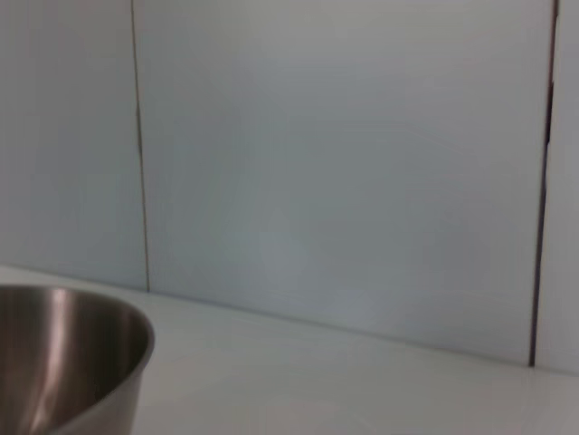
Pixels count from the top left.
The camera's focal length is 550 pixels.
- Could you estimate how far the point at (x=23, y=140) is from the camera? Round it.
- 0.70 metres.
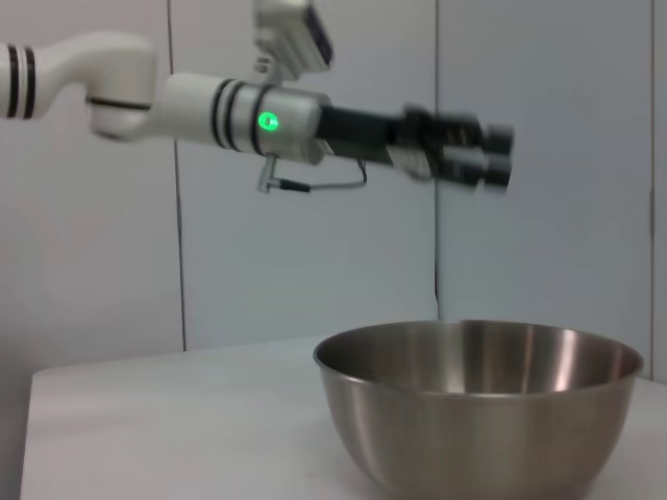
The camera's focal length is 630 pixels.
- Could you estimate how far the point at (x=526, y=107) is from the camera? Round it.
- 0.82 metres.
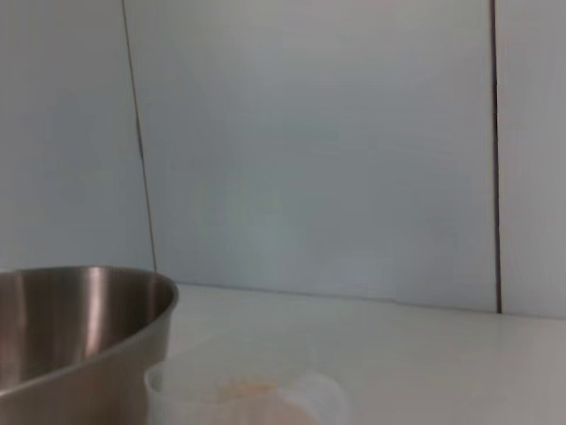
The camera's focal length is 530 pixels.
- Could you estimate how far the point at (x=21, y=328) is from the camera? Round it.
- 0.37 metres.
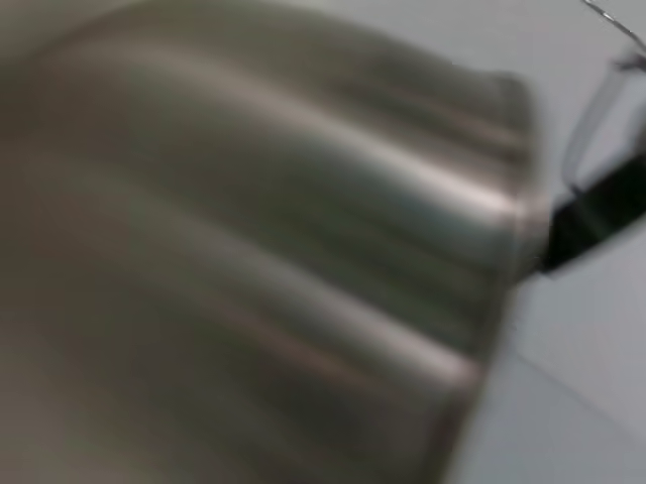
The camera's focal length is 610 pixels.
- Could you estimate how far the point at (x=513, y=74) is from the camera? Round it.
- 0.69 metres.
